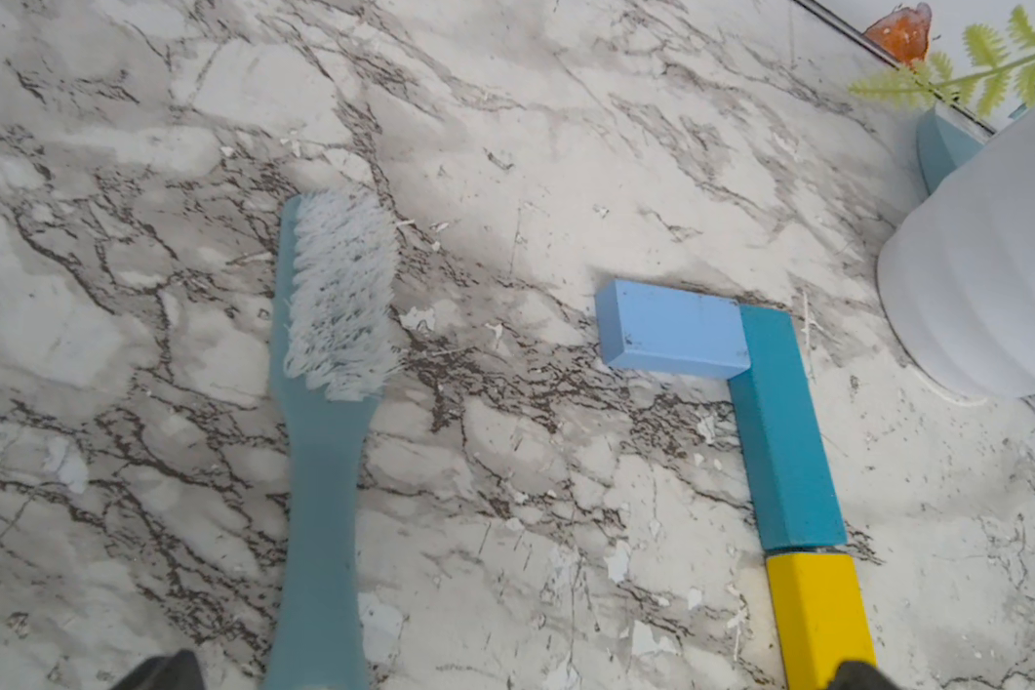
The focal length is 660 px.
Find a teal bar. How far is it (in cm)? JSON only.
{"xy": [787, 462], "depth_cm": 25.0}
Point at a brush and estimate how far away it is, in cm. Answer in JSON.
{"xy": [332, 347], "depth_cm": 19.6}
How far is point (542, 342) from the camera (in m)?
0.24
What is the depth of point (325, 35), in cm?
25.8
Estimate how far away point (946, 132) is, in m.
0.43
